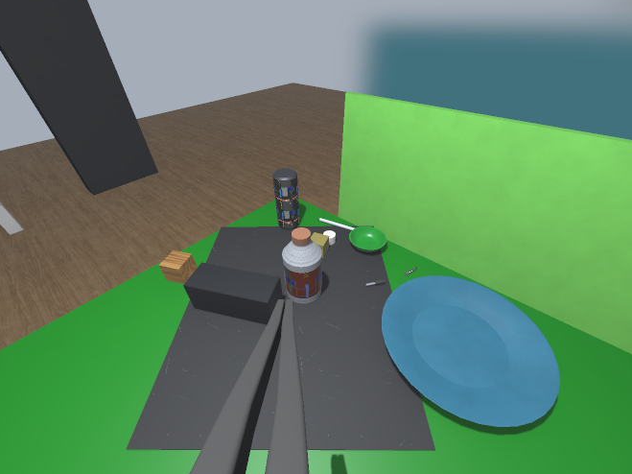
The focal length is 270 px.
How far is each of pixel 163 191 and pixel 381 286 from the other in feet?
7.88

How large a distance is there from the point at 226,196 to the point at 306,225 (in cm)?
181.4

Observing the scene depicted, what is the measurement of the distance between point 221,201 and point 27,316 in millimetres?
1312

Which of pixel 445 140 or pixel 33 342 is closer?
pixel 33 342

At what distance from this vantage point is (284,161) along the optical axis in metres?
2.82

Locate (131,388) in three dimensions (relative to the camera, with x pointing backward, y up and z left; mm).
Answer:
(-371, -213, 259)

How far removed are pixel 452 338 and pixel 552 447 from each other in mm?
156

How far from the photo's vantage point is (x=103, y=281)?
1.55 meters

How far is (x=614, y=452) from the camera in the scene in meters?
0.32

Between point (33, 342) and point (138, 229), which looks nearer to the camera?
point (33, 342)

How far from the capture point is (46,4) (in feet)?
5.68

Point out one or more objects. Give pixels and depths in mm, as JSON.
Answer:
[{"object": "block", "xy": [234, 292], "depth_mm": 421}, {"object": "plug", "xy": [377, 282], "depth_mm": 509}, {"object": "bowl", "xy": [367, 238], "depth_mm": 616}, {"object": "bottle", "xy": [302, 267], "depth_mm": 423}, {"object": "plate", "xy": [470, 351], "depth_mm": 407}, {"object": "cube", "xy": [321, 242], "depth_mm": 559}]

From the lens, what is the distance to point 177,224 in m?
1.99

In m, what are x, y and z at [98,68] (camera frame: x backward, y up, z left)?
(-2.030, 1.245, 1.615)

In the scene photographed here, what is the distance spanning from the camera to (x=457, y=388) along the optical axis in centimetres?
36.5

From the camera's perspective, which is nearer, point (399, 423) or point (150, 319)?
point (399, 423)

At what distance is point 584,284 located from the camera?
65.2 centimetres

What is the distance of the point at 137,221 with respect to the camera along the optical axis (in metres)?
2.02
